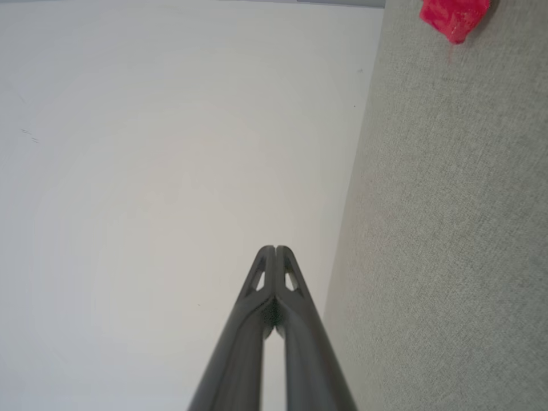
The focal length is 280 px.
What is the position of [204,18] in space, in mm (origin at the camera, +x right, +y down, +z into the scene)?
(-121, -322, 475)

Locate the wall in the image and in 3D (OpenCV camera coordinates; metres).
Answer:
(136, 170), at (-0.278, -0.069, 0.563)

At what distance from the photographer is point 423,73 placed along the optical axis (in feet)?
0.715

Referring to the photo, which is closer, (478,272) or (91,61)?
(478,272)

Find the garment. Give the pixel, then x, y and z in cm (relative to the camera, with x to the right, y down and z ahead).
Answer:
[453, 17], at (10.2, -10.7, 15.4)

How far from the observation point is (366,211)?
0.325m

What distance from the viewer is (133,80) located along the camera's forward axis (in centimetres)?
49.6

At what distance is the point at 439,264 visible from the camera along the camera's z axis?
0.196m

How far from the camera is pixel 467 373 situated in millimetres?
168

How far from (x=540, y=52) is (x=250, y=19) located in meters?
0.467

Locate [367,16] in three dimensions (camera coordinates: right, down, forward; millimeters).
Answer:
(164, -333, 486)

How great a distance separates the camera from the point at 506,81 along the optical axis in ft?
0.470

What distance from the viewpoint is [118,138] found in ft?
1.743

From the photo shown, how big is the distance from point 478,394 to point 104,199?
0.645 m

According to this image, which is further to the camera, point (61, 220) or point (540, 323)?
point (61, 220)

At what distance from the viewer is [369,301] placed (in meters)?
0.312

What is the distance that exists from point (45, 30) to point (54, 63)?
0.051 m

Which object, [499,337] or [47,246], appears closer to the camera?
[499,337]

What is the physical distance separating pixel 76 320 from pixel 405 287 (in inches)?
31.89
